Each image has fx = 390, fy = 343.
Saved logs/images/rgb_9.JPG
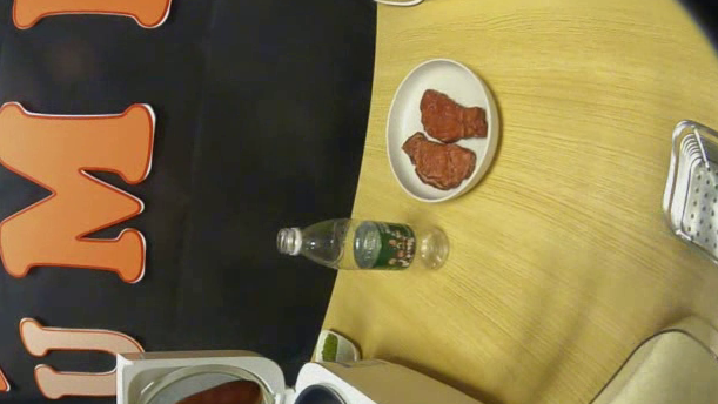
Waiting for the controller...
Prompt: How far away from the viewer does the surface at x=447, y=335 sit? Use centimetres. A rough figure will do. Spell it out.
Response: Forty-eight centimetres.

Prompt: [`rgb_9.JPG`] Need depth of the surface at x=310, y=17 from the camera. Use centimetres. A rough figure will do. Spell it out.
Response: Sixty-five centimetres.

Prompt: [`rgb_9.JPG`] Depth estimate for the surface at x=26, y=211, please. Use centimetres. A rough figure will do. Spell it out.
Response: Forty-nine centimetres.

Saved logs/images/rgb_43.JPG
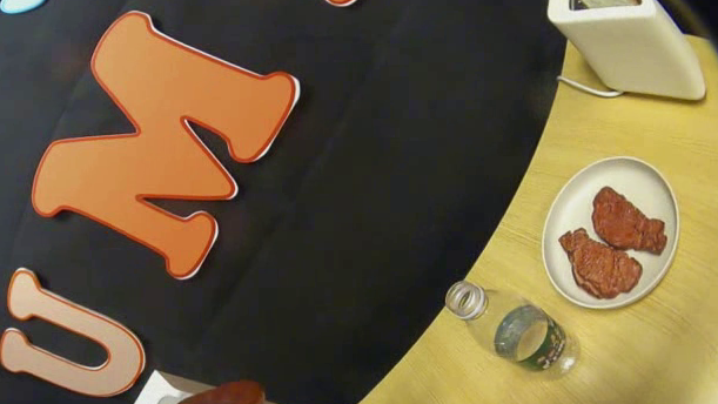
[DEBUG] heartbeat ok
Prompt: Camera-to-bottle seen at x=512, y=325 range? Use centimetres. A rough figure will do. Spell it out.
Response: Thirty-one centimetres.

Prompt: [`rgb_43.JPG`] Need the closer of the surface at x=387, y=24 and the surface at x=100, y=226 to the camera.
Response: The surface at x=100, y=226.

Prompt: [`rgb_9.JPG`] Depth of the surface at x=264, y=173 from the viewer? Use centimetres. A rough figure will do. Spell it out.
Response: Sixty-nine centimetres.

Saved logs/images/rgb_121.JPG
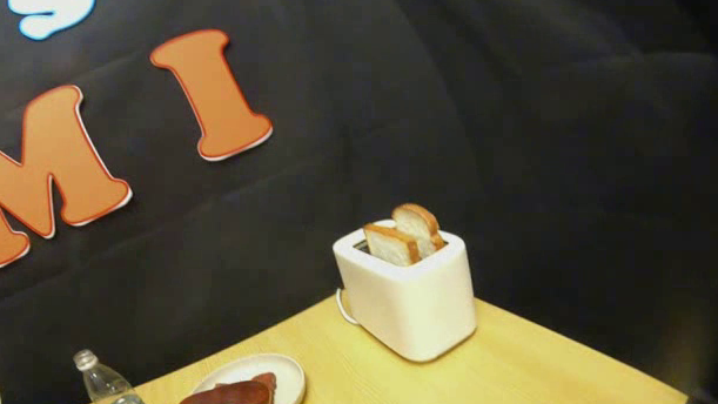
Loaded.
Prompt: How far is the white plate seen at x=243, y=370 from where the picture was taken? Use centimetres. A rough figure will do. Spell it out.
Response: Fifty-five centimetres.

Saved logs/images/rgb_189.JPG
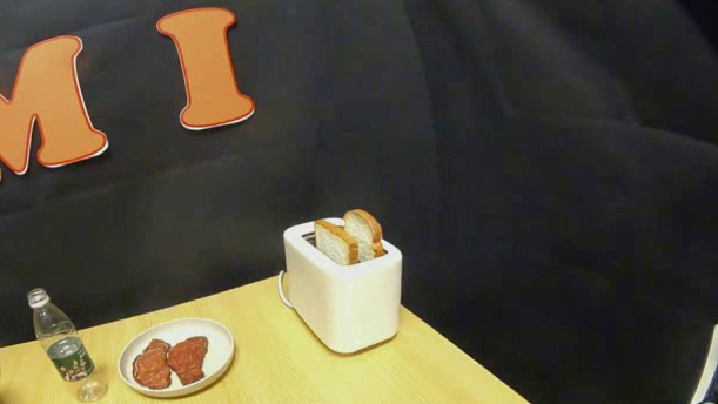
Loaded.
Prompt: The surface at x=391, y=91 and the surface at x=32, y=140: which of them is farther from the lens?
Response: The surface at x=391, y=91.

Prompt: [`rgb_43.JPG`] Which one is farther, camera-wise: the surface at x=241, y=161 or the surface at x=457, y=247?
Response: The surface at x=457, y=247.

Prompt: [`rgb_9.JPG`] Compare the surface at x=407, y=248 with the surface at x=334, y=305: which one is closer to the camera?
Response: The surface at x=407, y=248.

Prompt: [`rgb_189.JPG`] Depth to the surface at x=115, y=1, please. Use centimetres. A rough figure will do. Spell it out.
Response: Fifty-seven centimetres.

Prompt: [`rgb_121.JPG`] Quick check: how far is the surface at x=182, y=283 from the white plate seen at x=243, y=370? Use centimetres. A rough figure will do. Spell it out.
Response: Twenty-five centimetres.

